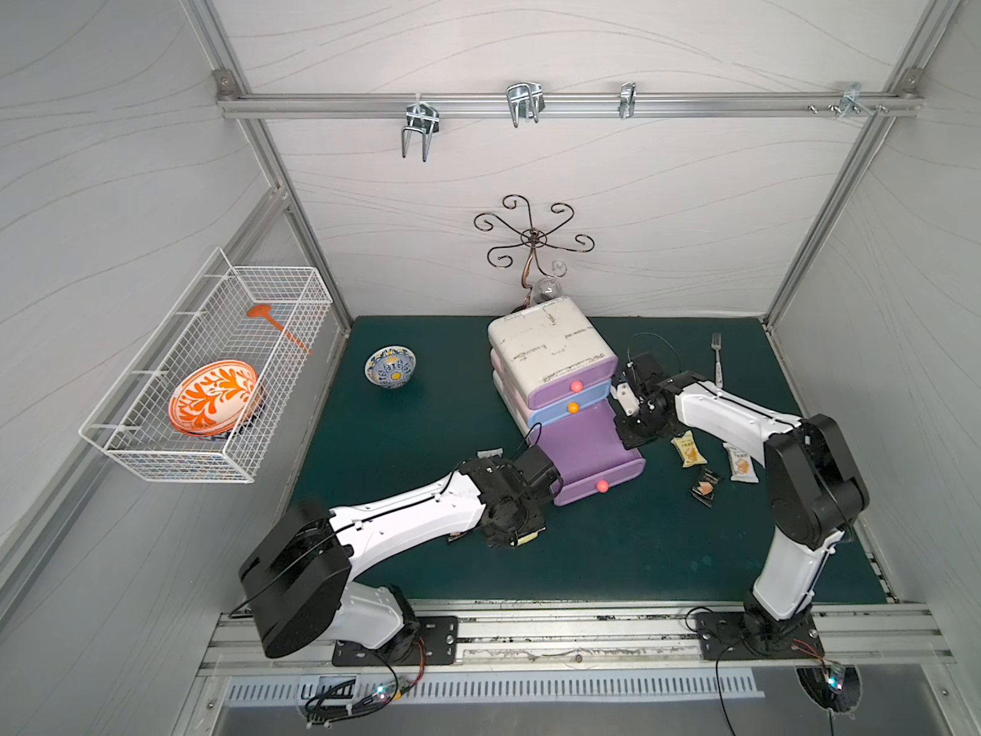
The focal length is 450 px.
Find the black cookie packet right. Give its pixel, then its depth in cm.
(704, 490), 91.0 cm
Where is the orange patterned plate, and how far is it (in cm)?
(219, 396), 65.2 cm
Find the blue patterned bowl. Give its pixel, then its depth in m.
(389, 367), 1.103 m
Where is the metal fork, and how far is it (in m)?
(717, 340), 1.197 m
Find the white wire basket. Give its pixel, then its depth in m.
(225, 362), 0.643 m
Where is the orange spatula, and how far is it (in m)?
(261, 310), 0.794 m
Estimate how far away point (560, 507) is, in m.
0.872
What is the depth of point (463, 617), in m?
0.782
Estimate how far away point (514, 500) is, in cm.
61.0
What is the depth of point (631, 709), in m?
0.694
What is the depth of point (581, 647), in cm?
74.7
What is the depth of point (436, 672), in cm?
72.2
